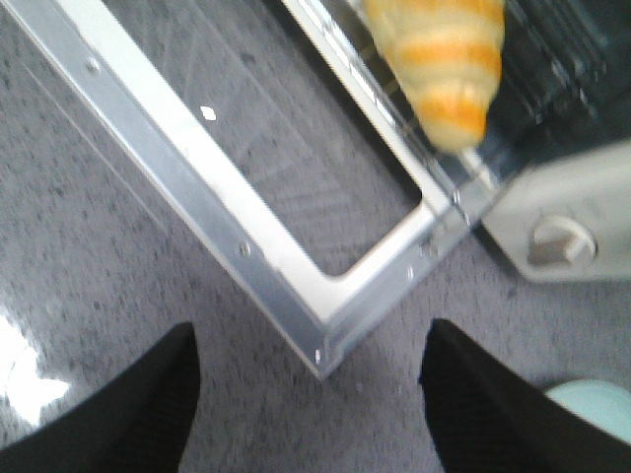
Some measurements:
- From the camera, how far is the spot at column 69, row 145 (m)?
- Around 0.260 m
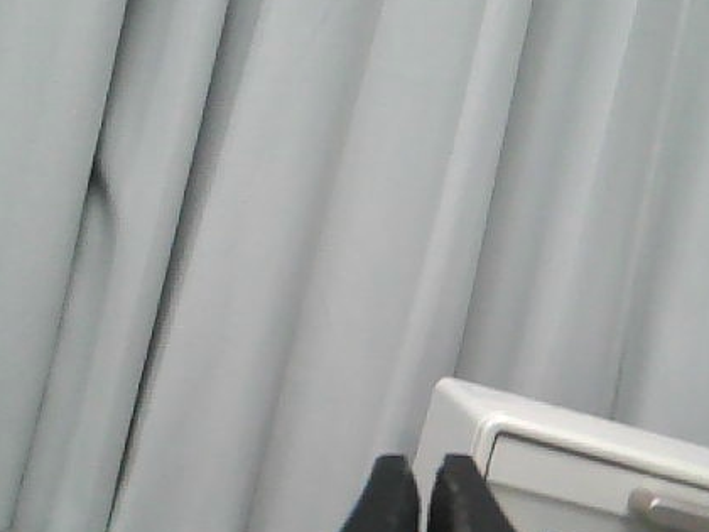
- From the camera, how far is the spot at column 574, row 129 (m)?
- Around 0.732 m
